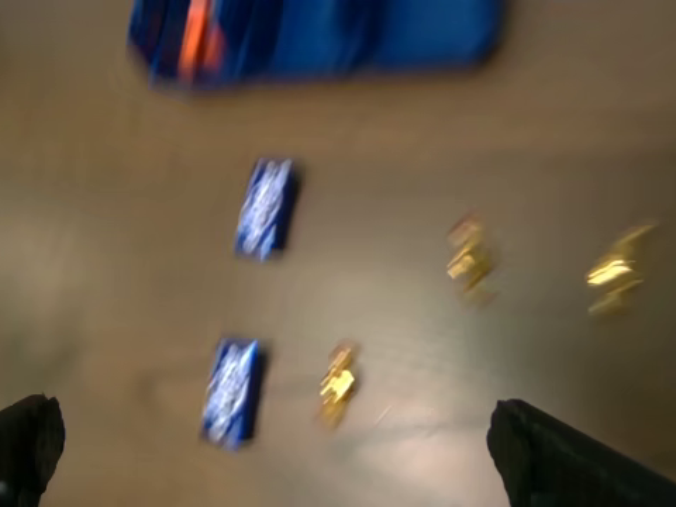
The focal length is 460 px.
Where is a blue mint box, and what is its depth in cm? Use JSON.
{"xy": [265, 217], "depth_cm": 36.3}
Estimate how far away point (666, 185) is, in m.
0.268
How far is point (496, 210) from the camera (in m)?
0.308
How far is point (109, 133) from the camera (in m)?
0.506
